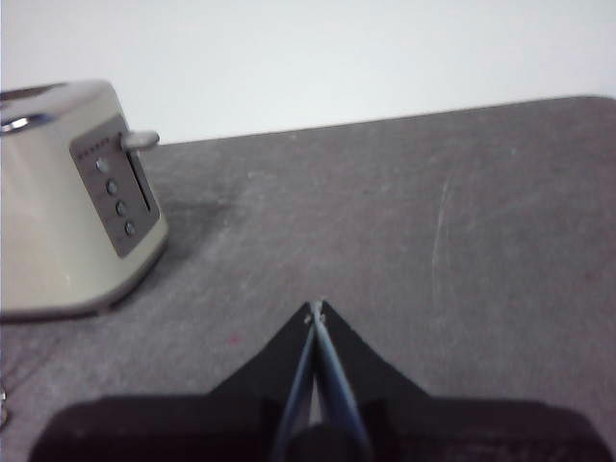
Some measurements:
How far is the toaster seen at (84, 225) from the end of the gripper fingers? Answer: The fingertips are 11.5 in from the toaster seen at (84, 225).
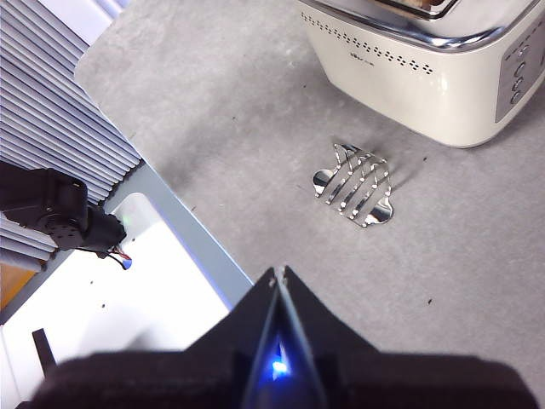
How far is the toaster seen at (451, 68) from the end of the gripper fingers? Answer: The fingertips are 10.7 in from the toaster seen at (451, 68).
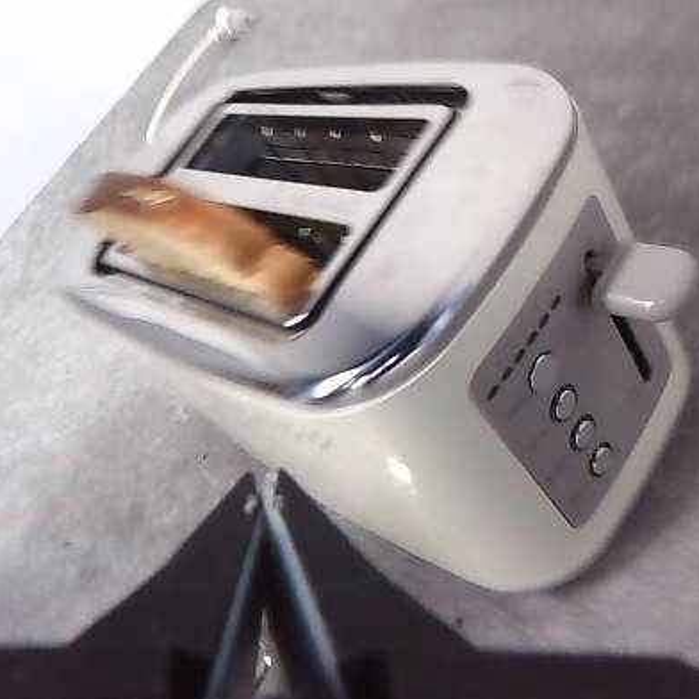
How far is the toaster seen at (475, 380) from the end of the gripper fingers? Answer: The fingertips are 5.8 in from the toaster seen at (475, 380).
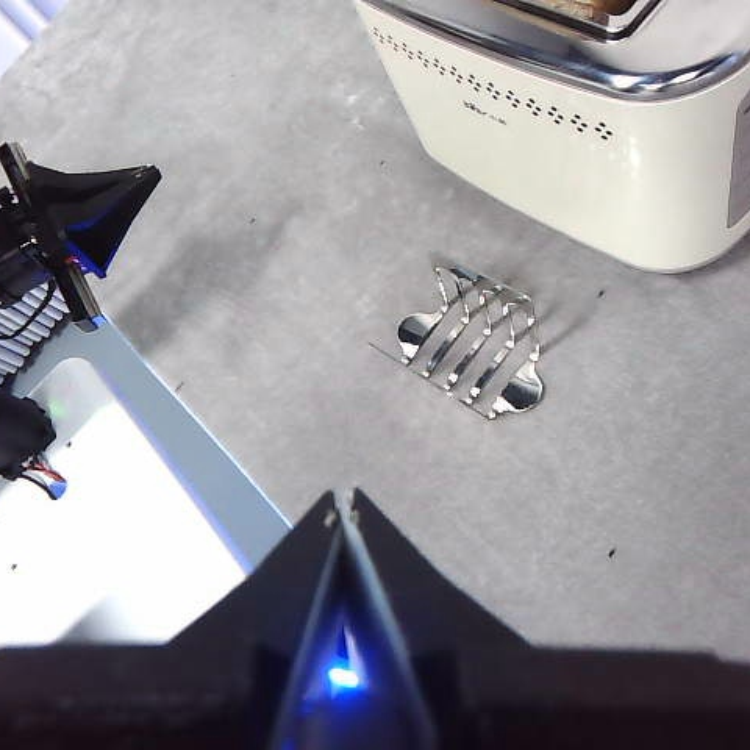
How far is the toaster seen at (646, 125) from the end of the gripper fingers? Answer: The fingertips are 10.6 in from the toaster seen at (646, 125).
